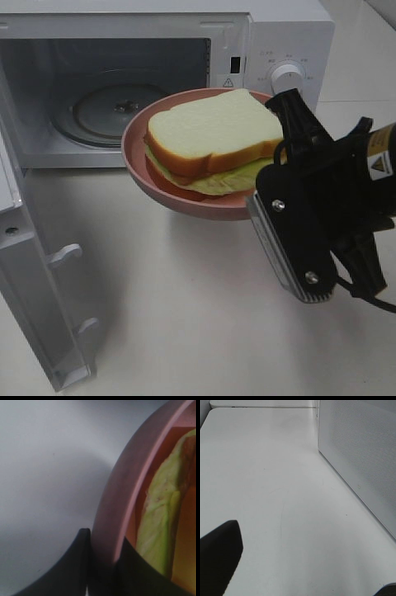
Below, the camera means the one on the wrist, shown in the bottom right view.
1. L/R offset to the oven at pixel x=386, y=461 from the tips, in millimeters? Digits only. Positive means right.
108
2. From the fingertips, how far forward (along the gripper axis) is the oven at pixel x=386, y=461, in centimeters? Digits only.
21.1
